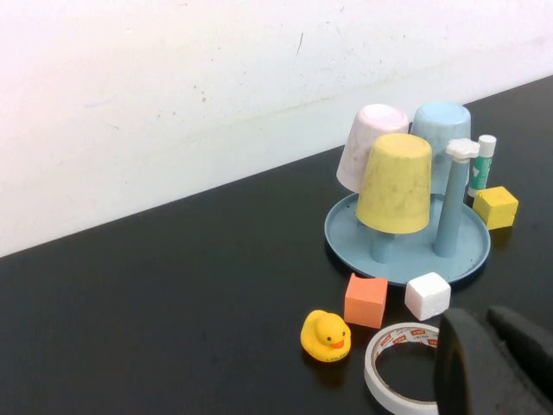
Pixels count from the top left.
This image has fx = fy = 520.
Input: Quick one: depth of the point at (41, 143)?
Output: 59.5 cm.
Input: how much behind the point at (330, 360) is the point at (127, 273)
Output: 11.2 cm.
Input: I want to know how far the point at (209, 280) is from the camera.
Output: 59.8 cm.
Input: please estimate depth for the point at (520, 335)
Output: 9.9 cm.
